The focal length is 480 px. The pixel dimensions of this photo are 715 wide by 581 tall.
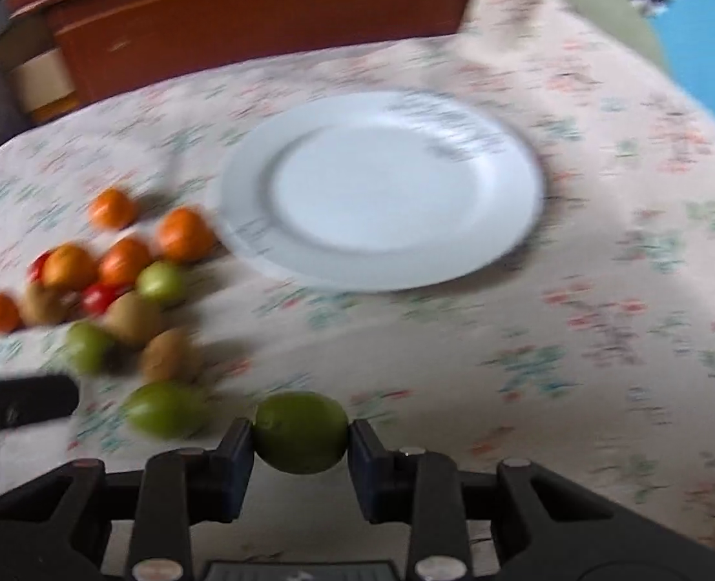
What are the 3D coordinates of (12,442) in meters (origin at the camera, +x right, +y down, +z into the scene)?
(-0.180, 0.079, 0.196)

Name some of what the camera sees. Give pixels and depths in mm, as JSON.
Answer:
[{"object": "plate", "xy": [402, 193], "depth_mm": 294}, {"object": "green fruit", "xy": [302, 432], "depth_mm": 132}]

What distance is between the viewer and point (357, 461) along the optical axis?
0.113m

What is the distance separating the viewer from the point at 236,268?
10.49 inches

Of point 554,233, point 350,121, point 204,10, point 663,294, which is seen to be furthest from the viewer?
point 204,10

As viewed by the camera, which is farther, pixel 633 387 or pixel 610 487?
pixel 633 387

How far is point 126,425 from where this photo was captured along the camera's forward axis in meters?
0.204

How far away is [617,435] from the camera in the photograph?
0.603ft

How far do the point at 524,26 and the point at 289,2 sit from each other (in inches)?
8.41

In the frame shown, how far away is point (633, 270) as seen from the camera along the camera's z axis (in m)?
0.244

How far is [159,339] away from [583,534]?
0.196 metres

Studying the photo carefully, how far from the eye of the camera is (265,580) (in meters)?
0.052

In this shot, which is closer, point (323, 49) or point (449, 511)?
point (449, 511)

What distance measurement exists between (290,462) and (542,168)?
0.267 m

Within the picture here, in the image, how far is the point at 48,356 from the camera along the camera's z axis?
234 mm

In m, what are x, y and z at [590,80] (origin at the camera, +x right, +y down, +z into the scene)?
(0.172, -0.152, 0.295)

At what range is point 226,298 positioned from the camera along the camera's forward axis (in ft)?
0.828

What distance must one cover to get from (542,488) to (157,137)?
0.401 meters
